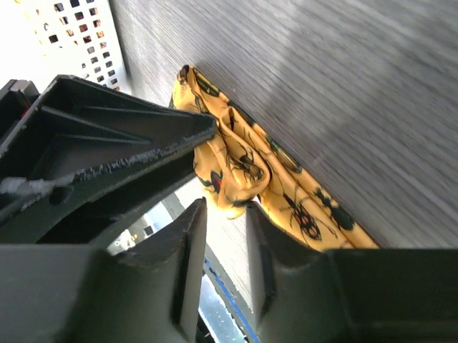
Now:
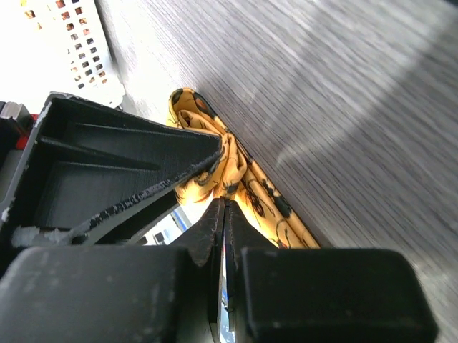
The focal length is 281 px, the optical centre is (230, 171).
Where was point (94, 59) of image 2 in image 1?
[107, 65]
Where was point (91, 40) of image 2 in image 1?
[105, 44]
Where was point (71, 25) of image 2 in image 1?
[84, 26]
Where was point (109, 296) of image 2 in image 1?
on the gripper
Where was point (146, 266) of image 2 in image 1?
on the gripper
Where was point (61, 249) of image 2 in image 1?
on the gripper
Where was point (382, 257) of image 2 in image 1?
on the gripper
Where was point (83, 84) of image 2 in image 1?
hidden
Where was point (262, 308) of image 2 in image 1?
on the gripper
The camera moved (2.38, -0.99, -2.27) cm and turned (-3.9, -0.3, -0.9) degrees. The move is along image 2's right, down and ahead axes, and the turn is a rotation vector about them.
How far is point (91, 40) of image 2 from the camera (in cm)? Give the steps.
Same point in image 1: (105, 44)
Lens distortion: small
With the camera's turn undone = (105, 44) rotated by (3.9, 0.3, 0.9) degrees = (105, 18)
Disparity in y = 18 - 40 = -22 px
Pixels from centre = 18 - 171 = -153 px
Depth = (focal length * move down - pixels from centre * move ahead) / disparity = (281 * (-0.99) - (-153) * (-2.27)) / (-22) = (-278.19 - 347.31) / (-22) = -625.5 / (-22) = 28.4 cm
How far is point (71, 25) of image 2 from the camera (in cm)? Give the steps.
Same point in image 1: (84, 26)
Lens distortion: small
With the camera's turn undone = (84, 26) rotated by (3.9, 0.3, 0.9) degrees = (83, -1)
Disparity in y = -1 - 25 = -26 px
Pixels from centre = -1 - 171 = -172 px
Depth = (focal length * move down - pixels from centre * move ahead) / disparity = (281 * (-0.99) - (-172) * (-2.27)) / (-26) = (-278.19 - 390.44) / (-26) = -668.63 / (-26) = 25.7 cm
